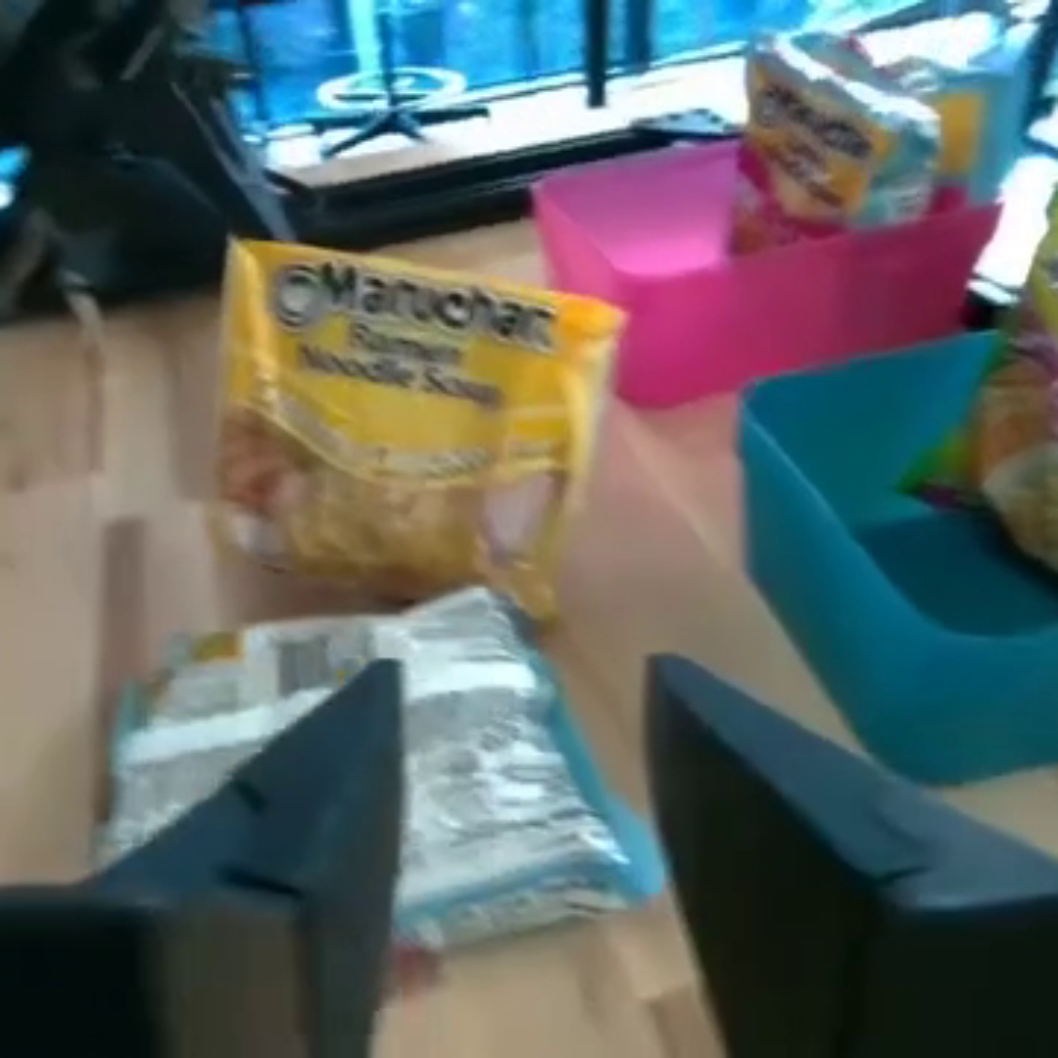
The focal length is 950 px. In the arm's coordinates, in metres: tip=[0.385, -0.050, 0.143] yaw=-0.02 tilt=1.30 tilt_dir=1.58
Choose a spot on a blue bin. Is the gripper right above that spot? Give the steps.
Blue bin: at (991, 674)
Spot straight below the gripper: below the picture
Gap right in the picture ≈ 0.112 m
Gap up in the picture ≈ 0.087 m
Picture right, in the arm's axes = (cos(yaw), sin(yaw)) = (cos(-0.02), sin(-0.02)) = (1.000, -0.020)
Picture up, in the arm's axes = (-sin(yaw), cos(yaw)) = (0.020, 1.000)
Move = gap right × picture right + gap up × picture up = 0.112 × (1.000, -0.020) + 0.087 × (0.020, 1.000) = (0.114, 0.085) m
Target = tip + move = (0.385, -0.050) + (0.114, 0.085) = (0.499, 0.035) m
Distance to move = √(0.114² + 0.085²) = 0.142 m
Lined up (within 0.02 m)? 0.142 ≥ 0.02, so no
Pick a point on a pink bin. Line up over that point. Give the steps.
Pink bin: at (815, 304)
Spot straight below the gripper: below the picture
Gap right in the picture ≈ 0.137 m
Gap up in the picture ≈ 0.307 m
Picture right, in the arm's axes = (cos(yaw), sin(yaw)) = (cos(-0.02), sin(-0.02)) = (1.000, -0.020)
Picture up, in the arm's axes = (-sin(yaw), cos(yaw)) = (0.020, 1.000)
Move = gap right × picture right + gap up × picture up = 0.137 × (1.000, -0.020) + 0.307 × (0.020, 1.000) = (0.143, 0.304) m
Target = tip + move = (0.385, -0.050) + (0.143, 0.304) = (0.528, 0.254) m
Distance to move = √(0.143² + 0.304²) = 0.336 m
Lined up already (within 0.02 m)? 0.336 ≥ 0.02, so no
